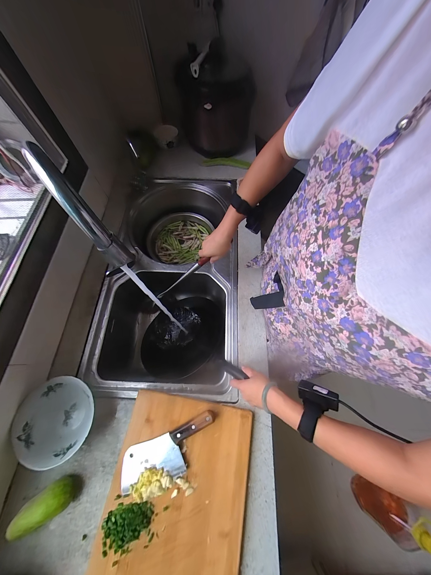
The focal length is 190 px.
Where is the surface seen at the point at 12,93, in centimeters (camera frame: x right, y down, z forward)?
(-45.9, -43.9, 42.3)

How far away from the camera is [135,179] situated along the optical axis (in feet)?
2.309

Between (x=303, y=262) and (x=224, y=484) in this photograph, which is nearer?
(x=303, y=262)

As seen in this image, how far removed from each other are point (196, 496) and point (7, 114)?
3.332 ft

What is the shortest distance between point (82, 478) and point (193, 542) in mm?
273

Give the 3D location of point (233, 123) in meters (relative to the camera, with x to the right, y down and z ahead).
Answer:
(0.068, -0.610, 0.695)

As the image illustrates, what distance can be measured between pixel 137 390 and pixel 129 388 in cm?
2.6

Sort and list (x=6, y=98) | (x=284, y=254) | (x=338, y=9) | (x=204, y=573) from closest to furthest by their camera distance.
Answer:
(x=284, y=254) → (x=204, y=573) → (x=6, y=98) → (x=338, y=9)

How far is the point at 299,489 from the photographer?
1.074 m

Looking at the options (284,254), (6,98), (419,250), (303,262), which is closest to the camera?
(419,250)

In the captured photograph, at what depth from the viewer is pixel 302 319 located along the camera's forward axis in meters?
0.265

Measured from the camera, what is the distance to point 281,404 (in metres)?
0.355

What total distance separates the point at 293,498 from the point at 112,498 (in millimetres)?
1171

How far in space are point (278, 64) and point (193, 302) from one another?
908mm

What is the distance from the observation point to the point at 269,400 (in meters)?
0.371

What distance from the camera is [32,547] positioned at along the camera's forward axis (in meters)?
0.376

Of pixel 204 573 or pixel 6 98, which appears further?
pixel 6 98

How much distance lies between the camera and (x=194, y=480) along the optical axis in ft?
1.336

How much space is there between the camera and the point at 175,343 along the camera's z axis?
0.725 meters

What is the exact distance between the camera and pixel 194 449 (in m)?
0.428

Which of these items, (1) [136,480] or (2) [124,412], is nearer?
(1) [136,480]

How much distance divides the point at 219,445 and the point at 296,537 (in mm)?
1072

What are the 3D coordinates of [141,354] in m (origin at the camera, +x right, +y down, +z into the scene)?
(-0.272, 0.246, 0.690)
